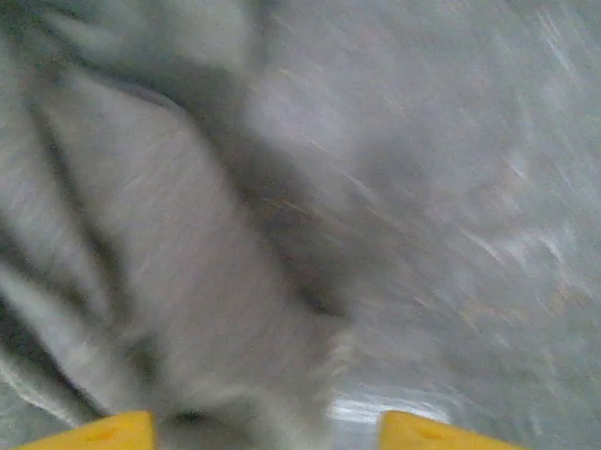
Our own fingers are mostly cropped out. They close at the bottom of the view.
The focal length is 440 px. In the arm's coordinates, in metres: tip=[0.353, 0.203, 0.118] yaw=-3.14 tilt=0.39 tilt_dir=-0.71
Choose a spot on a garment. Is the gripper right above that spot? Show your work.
Garment: pixel (159, 259)
Where the gripper would land: (335, 304)
Gap right in the image ≈ -0.066 m
Gap up in the image ≈ 0.021 m
Image right, in the arm's axes = (cos(yaw), sin(yaw)) = (cos(-3.14), sin(-3.14)) = (-1.000, -0.002)
Image up, in the arm's axes = (-sin(yaw), cos(yaw)) = (0.002, -1.000)
Move = gap right × image right + gap up × image up = -0.066 × (-1.000, -0.002) + 0.021 × (0.002, -1.000) = (0.066, -0.021) m
New position = tip + move = (0.353, 0.203) + (0.066, -0.021) = (0.419, 0.182) m
Length of the move = √(0.066² + (-0.021)²) = 0.069 m
Lined up (within 0.02 m)? 0.069 ≥ 0.02, so no
